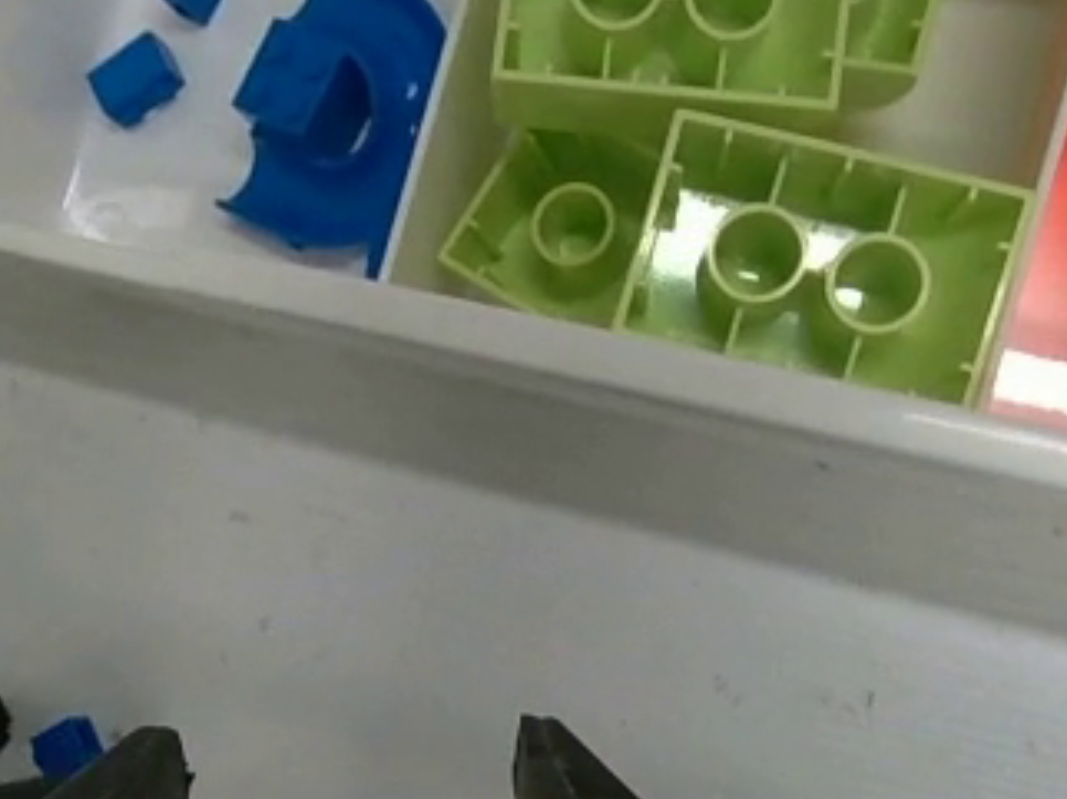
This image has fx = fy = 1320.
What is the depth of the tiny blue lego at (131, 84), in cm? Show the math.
Real size: about 1.7 cm
Endpoints: (100, 107), (170, 56)
Apparent size = sqrt((170 - 100)^2 + (107 - 56)^2) = 87 px
Depth = focal length * real size / apparent size = 1320 * 1.7 / 87 = 25.8 cm
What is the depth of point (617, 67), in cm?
18.3
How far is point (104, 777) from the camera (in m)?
0.123
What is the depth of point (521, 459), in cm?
23.1
